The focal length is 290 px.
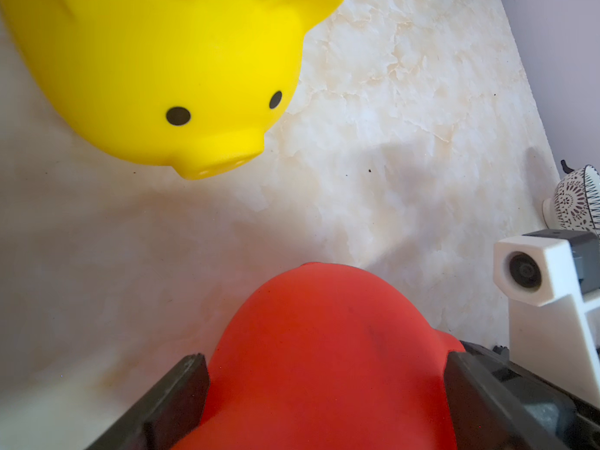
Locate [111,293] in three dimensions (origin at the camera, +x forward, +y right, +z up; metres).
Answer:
(0.140, -0.084, -0.029)

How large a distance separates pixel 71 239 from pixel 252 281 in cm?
8.6

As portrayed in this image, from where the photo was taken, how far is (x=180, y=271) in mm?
155

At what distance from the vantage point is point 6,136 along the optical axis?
0.427 ft

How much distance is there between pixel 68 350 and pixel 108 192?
0.213 feet

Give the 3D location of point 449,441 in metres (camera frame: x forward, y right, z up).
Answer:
(0.084, 0.044, -0.058)

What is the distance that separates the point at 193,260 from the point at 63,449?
0.082 meters

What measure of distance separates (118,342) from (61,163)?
79mm

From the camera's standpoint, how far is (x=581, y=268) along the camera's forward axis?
0.463 feet

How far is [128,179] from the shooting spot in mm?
150

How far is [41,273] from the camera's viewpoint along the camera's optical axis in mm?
129

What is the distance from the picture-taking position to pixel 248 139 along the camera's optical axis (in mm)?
114

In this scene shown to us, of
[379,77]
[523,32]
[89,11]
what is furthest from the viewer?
[523,32]

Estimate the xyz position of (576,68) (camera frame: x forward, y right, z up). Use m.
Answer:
(0.464, 0.491, 0.260)

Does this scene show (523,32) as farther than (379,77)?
Yes

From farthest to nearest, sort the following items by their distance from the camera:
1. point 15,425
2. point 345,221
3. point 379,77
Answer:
point 379,77 → point 345,221 → point 15,425

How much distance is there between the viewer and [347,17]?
25.4cm

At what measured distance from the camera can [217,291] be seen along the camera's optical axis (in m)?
0.163

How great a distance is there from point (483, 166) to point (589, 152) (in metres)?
0.336

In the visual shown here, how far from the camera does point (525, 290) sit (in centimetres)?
15.9

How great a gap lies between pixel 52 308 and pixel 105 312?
0.018m

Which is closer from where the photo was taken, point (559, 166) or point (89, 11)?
point (89, 11)

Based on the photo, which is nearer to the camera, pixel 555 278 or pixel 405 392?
pixel 405 392
